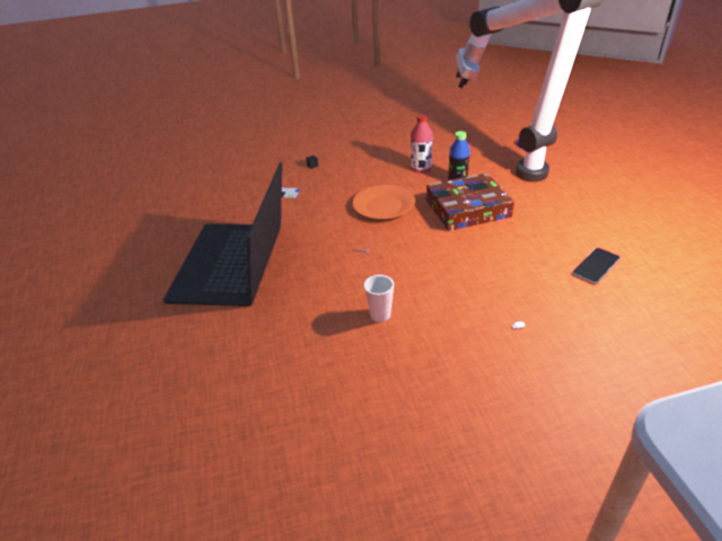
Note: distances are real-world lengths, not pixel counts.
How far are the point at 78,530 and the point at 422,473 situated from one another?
598mm

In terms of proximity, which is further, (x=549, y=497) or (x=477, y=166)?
(x=477, y=166)

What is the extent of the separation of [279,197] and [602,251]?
0.862 meters

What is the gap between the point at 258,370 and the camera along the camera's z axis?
3.914 ft

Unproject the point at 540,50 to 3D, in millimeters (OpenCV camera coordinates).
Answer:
(855, -1048, 2626)

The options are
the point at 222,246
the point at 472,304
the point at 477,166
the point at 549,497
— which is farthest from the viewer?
the point at 477,166

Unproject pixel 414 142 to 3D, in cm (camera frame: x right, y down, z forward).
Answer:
(16.9, -40.3, 173.9)

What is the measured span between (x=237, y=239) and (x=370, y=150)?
64.0 cm

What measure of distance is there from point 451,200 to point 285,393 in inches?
29.37

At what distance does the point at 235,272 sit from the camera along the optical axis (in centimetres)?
143.7

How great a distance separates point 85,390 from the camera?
3.858 ft

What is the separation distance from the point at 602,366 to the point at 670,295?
0.305 metres

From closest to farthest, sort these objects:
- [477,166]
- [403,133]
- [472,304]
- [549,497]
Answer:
1. [549,497]
2. [472,304]
3. [477,166]
4. [403,133]

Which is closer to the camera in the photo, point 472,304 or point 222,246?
point 472,304

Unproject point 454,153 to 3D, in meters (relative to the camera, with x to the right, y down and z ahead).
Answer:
(0.280, -0.352, 1.664)

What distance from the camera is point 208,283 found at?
55.41 inches

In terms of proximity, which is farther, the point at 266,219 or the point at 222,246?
the point at 222,246

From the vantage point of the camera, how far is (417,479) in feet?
3.209

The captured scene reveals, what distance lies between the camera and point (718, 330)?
1208mm

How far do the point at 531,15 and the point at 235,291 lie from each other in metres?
1.097

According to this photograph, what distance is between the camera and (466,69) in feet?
5.915

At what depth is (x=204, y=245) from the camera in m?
1.538

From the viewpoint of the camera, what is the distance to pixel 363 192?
5.569ft
